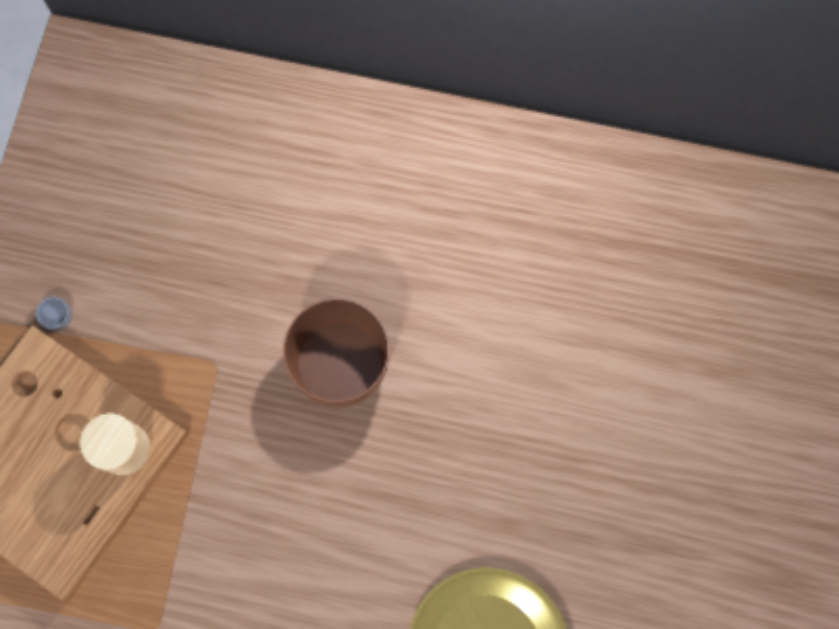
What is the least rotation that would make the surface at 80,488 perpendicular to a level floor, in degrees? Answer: 90°
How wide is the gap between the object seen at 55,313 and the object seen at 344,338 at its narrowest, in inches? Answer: 9.6 in
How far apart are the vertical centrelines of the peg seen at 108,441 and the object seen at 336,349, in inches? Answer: 9.3 in
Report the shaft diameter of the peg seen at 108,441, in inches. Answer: 2.1 in
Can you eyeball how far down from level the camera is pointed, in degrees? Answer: 75°
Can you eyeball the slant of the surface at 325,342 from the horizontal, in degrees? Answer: 1°
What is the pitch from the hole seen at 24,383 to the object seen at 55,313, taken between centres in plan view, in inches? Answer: 3.2 in
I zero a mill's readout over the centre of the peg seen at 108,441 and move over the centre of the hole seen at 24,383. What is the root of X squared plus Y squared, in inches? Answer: 5.0 in
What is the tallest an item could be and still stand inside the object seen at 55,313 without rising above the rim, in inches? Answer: 0.4 in
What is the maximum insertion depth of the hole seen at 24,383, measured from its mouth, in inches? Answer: 0.6 in
